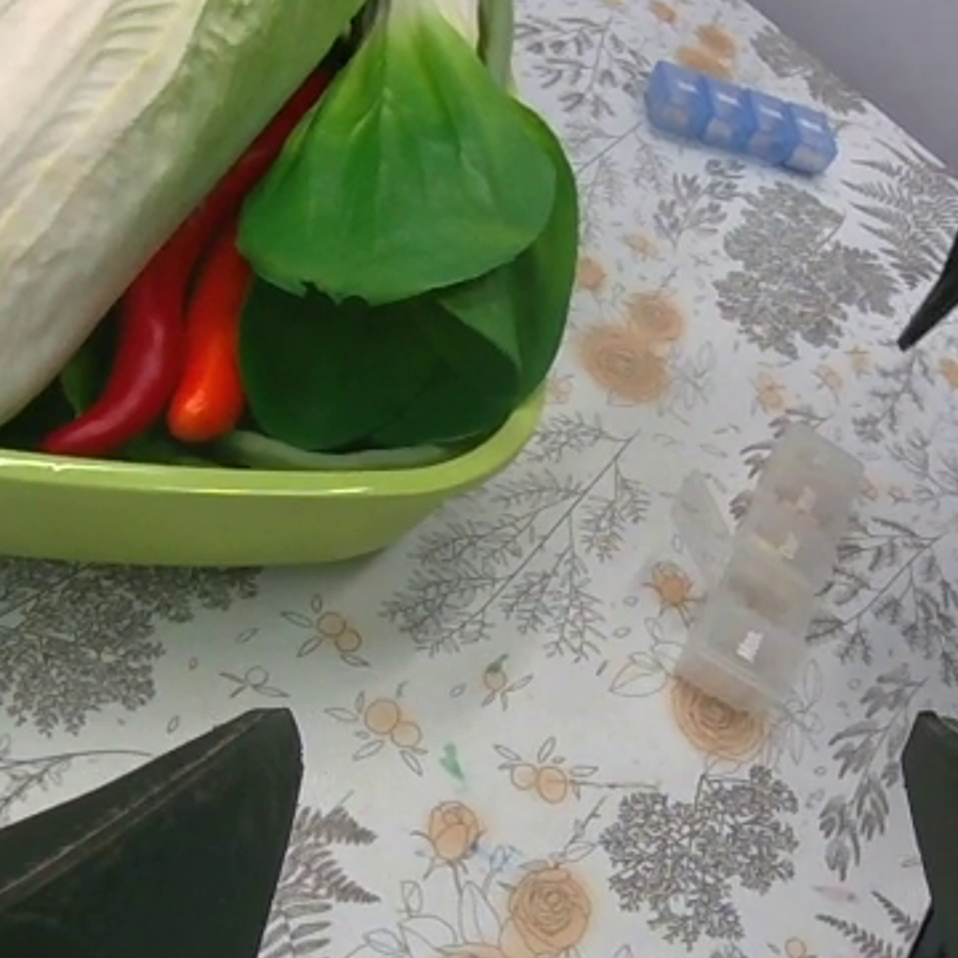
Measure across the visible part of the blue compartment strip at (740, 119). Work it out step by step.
Actual size ≈ 3.7 cm
Opposite edges: (730, 152), (751, 89)
Size in the image = √((751 - 730)² + (152 - 89)²) = 66 px
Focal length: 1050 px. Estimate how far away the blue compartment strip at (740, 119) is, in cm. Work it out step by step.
Depth = focal length × actual size / size in the image = 1050 × 3.7 / 66 = 58.9 cm
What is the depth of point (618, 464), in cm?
44.0
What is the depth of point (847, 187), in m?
0.63
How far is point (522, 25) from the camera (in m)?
0.58
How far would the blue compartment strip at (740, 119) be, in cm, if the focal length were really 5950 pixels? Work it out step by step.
Depth = focal length × actual size / size in the image = 5950 × 3.7 / 66 = 333.6 cm
